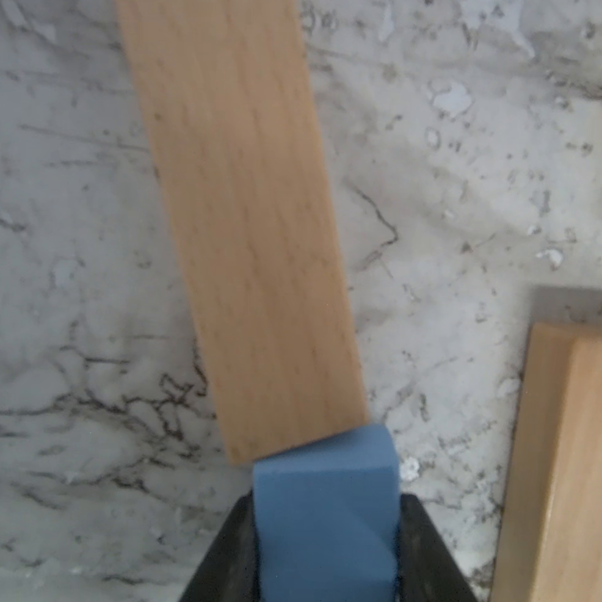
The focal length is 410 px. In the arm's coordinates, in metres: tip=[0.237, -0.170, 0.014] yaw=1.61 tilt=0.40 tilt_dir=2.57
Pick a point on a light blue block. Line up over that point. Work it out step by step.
Light blue block: pixel (327, 564)
Going straight down, the gripper lands at: (319, 510)
Offset right in the picture ≈ -0.002 m
Offset up in the picture ≈ 0.000 m
Picture right, in the arm's axes = (cos(yaw), sin(yaw)) = (cos(1.61), sin(1.61)) = (-0.039, 0.999)
Picture up, in the arm's axes = (-sin(yaw), cos(yaw)) = (-0.999, -0.039)
Move = offset right × picture right + offset up × picture up = -0.002 × (-0.039, 0.999) + 0.000 × (-0.999, -0.039) = (0.000, -0.002) m
Target = tip + move = (0.237, -0.170) + (0.000, -0.002) = (0.237, -0.172) m
Distance to move = √(0.000² + (-0.002)²) = 0.002 m
Lined up before the move (within 0.02 m)? 0.002 < 0.02, so yes
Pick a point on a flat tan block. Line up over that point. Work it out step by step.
Flat tan block: pixel (236, 177)
Going straight down, the gripper lands at: (319, 510)
Offset right in the picture ≈ -0.017 m
Offset up in the picture ≈ 0.070 m
Picture right, in the arm's axes = (cos(yaw), sin(yaw)) = (cos(1.61), sin(1.61)) = (-0.039, 0.999)
Picture up, in the arm's axes = (-sin(yaw), cos(yaw)) = (-0.999, -0.039)
Move = offset right × picture right + offset up × picture up = -0.017 × (-0.039, 0.999) + 0.070 × (-0.999, -0.039) = (-0.069, -0.020) m
Target = tip + move = (0.237, -0.170) + (-0.069, -0.020) = (0.168, -0.190) m
Distance to move = √((-0.069)² + (-0.020)²) = 0.072 m
Lined up before the move (within 0.02 m)? 0.072 ≥ 0.02, so no
